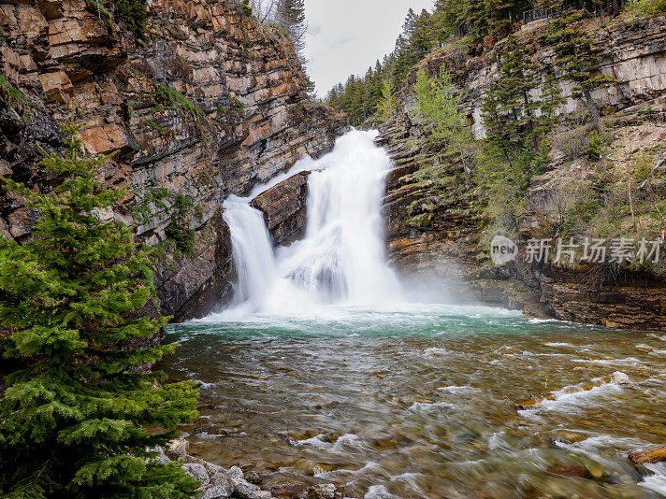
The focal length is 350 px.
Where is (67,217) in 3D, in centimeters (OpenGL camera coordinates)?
(-250, 30, -319)

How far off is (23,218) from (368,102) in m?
64.5

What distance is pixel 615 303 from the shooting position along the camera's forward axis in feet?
49.3

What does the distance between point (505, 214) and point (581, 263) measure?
5735 mm

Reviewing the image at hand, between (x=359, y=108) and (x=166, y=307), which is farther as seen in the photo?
(x=359, y=108)

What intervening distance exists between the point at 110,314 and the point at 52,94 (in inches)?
535

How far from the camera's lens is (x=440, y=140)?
28.6 meters

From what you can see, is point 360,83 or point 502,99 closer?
point 502,99

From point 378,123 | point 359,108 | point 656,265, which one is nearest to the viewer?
point 656,265

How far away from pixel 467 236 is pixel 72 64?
905 inches

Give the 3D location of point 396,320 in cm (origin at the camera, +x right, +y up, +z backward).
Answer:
(327, -368, -1812)

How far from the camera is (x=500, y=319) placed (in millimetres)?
17684

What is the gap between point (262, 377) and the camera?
9465 millimetres

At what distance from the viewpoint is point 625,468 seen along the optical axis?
5.26 metres

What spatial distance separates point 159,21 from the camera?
2173 cm

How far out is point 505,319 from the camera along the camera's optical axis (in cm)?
1766

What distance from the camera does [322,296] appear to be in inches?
965

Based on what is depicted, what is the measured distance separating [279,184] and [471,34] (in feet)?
93.8

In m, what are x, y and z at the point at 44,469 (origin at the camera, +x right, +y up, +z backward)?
(-2.19, -1.67, -2.56)

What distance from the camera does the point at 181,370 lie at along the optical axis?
10166mm

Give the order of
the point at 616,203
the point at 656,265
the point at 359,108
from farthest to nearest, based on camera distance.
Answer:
the point at 359,108
the point at 616,203
the point at 656,265

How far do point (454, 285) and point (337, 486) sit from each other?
20.8m

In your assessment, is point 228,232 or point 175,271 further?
point 228,232
